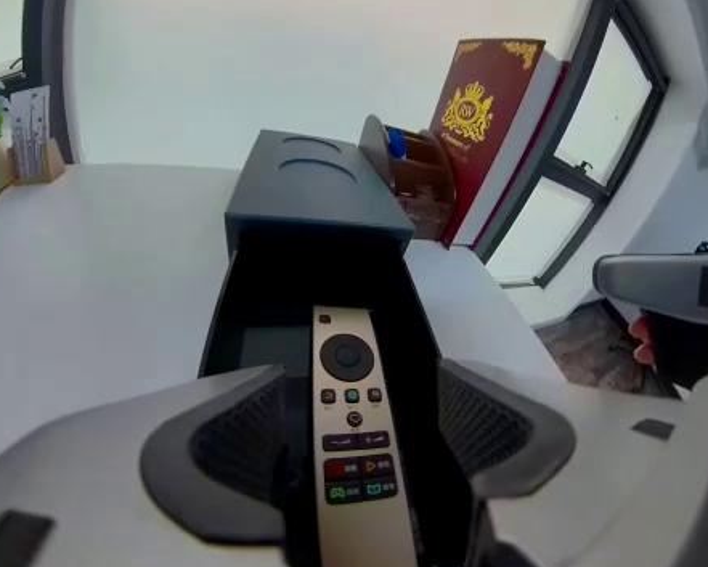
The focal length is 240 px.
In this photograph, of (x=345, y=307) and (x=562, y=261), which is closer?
(x=345, y=307)

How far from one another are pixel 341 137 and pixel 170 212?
1.847 ft

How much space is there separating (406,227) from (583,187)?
1.463 m

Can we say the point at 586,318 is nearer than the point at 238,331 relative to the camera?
No

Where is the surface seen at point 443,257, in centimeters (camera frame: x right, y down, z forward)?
(11.5, -3.1, 29.7)

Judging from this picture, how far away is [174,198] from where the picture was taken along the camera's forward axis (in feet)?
0.840

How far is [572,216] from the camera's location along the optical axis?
3.746 feet

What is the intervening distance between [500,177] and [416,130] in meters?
0.553

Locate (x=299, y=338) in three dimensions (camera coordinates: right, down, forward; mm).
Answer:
(-38, 38, 167)

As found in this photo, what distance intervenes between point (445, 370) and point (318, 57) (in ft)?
2.376

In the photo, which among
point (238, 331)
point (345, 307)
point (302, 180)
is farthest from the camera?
point (302, 180)

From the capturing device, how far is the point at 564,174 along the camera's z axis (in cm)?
83.1

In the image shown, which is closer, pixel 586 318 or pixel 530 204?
pixel 530 204

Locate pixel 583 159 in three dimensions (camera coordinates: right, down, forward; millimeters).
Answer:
(1158, -585, 828)

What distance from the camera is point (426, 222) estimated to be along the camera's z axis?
290 millimetres

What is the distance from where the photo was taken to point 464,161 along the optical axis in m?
0.260

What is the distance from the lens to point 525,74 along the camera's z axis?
15.6 centimetres

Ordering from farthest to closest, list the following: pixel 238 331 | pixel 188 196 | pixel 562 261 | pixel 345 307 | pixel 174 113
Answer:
pixel 562 261 → pixel 174 113 → pixel 188 196 → pixel 345 307 → pixel 238 331

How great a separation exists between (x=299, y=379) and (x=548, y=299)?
1994 millimetres

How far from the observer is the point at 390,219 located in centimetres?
19.4

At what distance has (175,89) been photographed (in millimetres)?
430

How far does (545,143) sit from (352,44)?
0.781m

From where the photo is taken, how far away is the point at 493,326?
23.3cm
